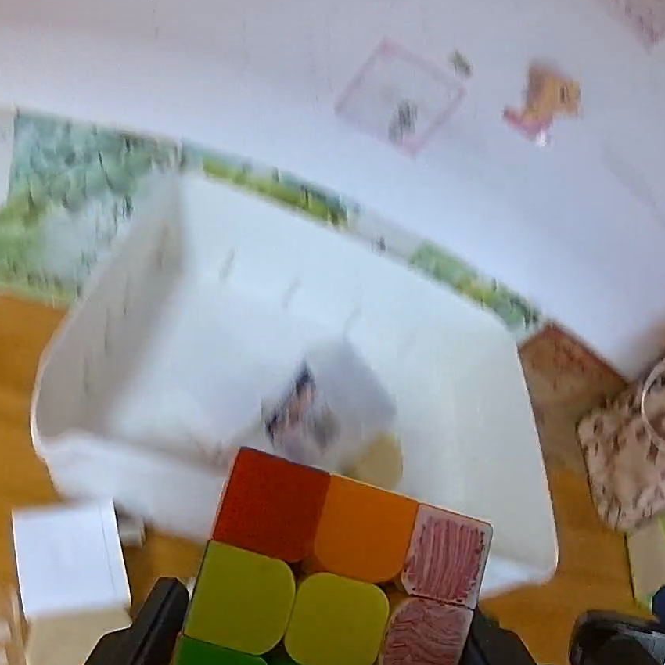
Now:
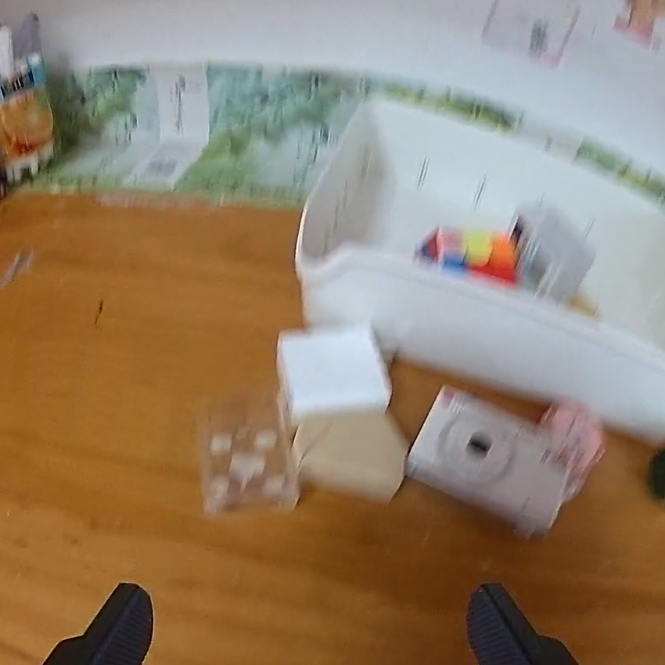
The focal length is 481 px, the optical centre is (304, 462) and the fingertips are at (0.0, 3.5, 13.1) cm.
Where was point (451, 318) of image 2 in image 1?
[203, 506]
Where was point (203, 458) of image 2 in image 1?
out of view
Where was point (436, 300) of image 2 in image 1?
[184, 490]
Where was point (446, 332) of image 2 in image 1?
[197, 515]
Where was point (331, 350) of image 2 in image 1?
[66, 535]
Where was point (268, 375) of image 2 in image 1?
[6, 551]
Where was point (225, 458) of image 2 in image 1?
out of view
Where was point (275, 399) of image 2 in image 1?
[10, 586]
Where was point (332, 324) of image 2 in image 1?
[71, 500]
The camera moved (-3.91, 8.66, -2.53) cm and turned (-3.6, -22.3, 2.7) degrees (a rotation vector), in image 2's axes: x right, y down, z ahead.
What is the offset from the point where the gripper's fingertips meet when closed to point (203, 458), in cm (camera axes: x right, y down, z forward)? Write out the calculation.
Match in image 1: out of view, so can't triangulate
Depth by eye: about 26.3 cm
Right of the camera = (x - centre x) * depth / focal length = (203 - 304) * 26.3 / 481 = -5.5 cm
Down from the camera = (y - centre y) * depth / focal length = (458 - 462) * 26.3 / 481 = -0.2 cm
Offset = (right, down, depth) - fingertips = (-5.5, -0.2, 26.3) - (0.0, 3.5, 13.1) = (-5.5, -3.7, 13.2) cm
Would closing now pinch that exact spot? no
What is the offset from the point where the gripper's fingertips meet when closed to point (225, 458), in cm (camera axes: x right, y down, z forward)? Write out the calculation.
Match in image 1: out of view, so can't triangulate
Depth by eye: about 26.5 cm
Right of the camera = (x - centre x) * depth / focal length = (225 - 304) * 26.5 / 481 = -4.4 cm
Down from the camera = (y - centre y) * depth / focal length = (458 - 462) * 26.5 / 481 = -0.2 cm
Offset = (right, down, depth) - fingertips = (-4.4, -0.2, 26.5) - (0.0, 3.5, 13.1) = (-4.4, -3.7, 13.4) cm
Would closing now pinch that exact spot? no
